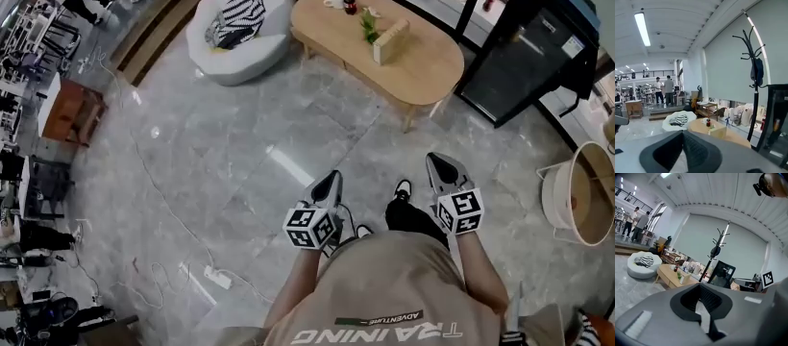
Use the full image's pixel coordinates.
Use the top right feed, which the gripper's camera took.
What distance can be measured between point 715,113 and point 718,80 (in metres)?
0.907

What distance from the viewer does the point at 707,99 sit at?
2.425 metres

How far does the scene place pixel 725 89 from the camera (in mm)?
1744

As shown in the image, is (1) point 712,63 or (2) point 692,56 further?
(2) point 692,56

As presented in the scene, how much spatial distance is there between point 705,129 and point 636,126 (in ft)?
7.334

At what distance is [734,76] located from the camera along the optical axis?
1535 mm

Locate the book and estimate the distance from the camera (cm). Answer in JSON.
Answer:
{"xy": [719, 132], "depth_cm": 65.0}

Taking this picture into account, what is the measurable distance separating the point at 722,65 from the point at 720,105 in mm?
1363

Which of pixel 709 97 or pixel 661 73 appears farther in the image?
pixel 661 73

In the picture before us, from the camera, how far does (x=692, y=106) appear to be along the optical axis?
81.45 inches

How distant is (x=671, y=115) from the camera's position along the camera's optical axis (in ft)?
5.580

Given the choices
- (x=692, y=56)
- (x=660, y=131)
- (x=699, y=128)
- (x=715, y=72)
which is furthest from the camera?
(x=692, y=56)

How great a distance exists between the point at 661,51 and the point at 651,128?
323.8 centimetres

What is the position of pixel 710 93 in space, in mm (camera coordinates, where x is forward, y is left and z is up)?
(2304, -305, -238)

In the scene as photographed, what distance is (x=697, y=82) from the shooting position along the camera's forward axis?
272.2 centimetres

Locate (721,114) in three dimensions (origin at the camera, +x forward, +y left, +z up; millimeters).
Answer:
(1554, -496, -660)

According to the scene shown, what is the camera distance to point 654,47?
7.386 ft

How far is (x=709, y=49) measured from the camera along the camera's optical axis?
228.2 cm
